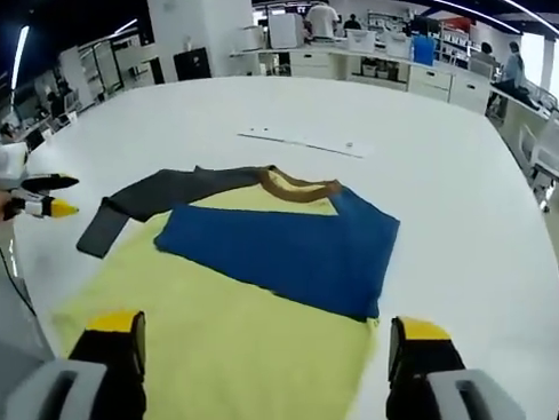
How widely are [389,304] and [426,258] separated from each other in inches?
3.55

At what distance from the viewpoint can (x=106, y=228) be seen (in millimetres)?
339

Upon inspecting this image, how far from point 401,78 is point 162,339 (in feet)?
16.370

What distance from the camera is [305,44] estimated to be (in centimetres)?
222.6

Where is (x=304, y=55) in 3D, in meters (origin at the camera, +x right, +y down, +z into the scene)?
(0.265, -1.475, 1.957)

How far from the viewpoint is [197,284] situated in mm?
261

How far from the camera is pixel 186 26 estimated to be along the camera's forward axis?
2074 mm

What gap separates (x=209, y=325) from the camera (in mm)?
224

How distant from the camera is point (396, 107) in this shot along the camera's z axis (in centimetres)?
66.6

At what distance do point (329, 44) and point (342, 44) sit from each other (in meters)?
0.147

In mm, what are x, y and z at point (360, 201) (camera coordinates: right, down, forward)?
(121, -11, 344)

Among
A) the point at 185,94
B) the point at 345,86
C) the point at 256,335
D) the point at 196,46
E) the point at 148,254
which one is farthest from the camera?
the point at 196,46

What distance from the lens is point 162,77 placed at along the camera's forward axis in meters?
2.685

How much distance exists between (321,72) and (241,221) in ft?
7.212

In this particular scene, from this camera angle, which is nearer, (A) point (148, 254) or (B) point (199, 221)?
(A) point (148, 254)

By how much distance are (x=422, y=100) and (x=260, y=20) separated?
573.6cm

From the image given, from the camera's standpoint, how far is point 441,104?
708 millimetres

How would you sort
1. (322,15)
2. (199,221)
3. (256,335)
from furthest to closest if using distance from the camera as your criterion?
(322,15), (199,221), (256,335)

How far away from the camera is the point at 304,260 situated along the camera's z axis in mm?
278

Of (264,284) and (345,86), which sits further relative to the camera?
(345,86)

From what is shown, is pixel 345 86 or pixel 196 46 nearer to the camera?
pixel 345 86

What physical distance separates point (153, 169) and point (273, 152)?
0.263 metres

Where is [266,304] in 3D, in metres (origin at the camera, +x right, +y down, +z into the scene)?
(-0.012, 0.101, 0.241)
